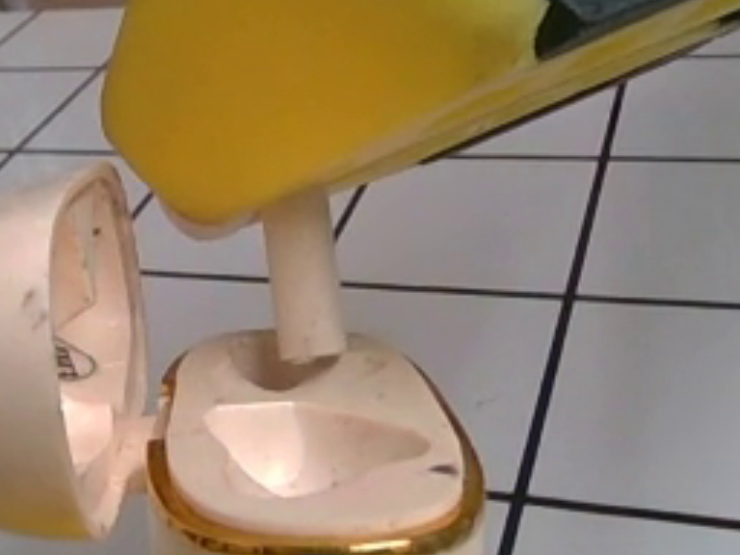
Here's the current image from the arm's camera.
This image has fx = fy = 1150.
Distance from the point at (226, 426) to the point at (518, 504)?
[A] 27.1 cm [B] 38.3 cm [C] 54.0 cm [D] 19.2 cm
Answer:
[A]
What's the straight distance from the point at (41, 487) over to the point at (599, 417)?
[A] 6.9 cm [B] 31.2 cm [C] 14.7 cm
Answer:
[B]
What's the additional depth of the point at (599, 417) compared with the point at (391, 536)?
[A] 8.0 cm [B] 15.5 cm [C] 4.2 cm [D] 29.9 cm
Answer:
[D]
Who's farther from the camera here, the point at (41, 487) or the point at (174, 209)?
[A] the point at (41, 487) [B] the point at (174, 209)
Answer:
[B]
